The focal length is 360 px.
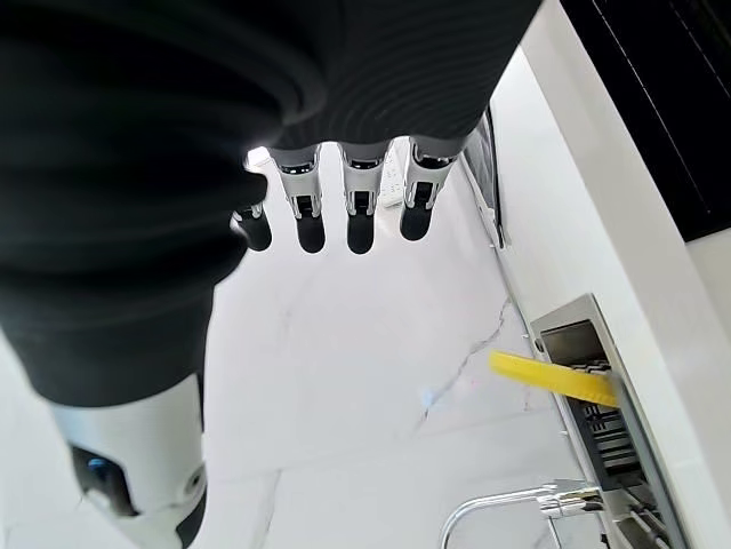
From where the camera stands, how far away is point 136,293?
5.4 cm

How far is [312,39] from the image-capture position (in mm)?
58

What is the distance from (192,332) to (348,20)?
0.060 metres

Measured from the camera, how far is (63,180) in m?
0.043

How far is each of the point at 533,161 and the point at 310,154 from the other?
1.020 feet

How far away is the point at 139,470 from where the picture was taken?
0.072m

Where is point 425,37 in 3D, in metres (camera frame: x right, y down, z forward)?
(0.014, -0.047, 0.067)

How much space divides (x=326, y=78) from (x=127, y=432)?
0.077m

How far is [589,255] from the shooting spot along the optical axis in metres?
0.322

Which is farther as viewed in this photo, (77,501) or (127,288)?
(77,501)

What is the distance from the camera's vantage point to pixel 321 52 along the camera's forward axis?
0.061 meters

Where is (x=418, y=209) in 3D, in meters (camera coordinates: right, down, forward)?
(0.038, -0.046, 0.196)

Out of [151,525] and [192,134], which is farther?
[151,525]

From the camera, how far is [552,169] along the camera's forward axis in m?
0.326

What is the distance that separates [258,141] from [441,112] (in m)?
0.048

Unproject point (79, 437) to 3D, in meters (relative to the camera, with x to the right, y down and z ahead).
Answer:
(-0.049, 0.026, 0.067)

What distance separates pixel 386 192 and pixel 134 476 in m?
0.885

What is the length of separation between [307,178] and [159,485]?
5.10 inches

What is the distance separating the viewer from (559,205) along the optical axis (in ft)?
1.124

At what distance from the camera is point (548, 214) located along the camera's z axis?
38.4cm

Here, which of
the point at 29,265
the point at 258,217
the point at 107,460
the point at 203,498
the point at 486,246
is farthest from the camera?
the point at 486,246

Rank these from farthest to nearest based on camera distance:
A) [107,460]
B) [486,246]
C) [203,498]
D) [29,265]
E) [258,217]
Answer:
[486,246], [258,217], [203,498], [107,460], [29,265]

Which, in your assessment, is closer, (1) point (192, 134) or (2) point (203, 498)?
(1) point (192, 134)
